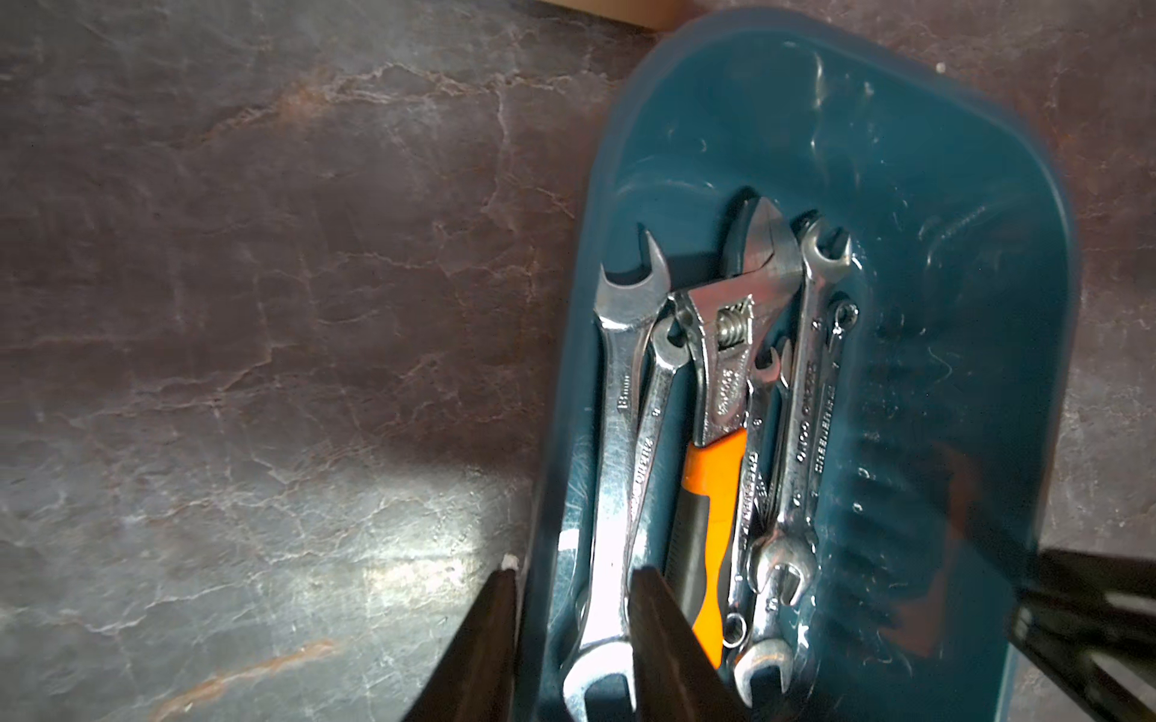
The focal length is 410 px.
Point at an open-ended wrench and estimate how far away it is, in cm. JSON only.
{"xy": [628, 307], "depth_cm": 14.6}
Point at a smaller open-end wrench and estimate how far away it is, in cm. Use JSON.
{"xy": [672, 357], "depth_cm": 15.2}
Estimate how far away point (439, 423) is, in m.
0.144
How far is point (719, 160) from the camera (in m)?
0.145
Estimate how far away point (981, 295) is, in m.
0.147
